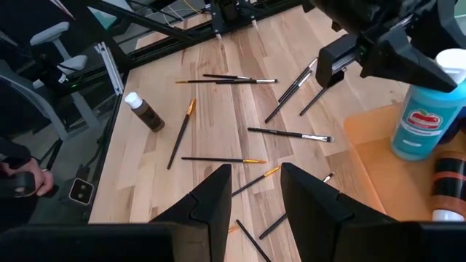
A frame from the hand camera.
Does the robot need to move its hand up or down, as its camera sees things, to point at the cap @ [450, 59]?
Answer:
up
Estimate the camera's range to the teal bottle @ [432, 106].
Answer:
~24 cm
remaining gripper advance to the cap @ [450, 59]?
Answer:
~13 cm
In image terms, is the cap @ [450, 59] left of the end effector? True or false?
Answer:
false
With respect to the gripper, is the teal bottle @ [432, 106] located on the left or on the right?
Answer:
right
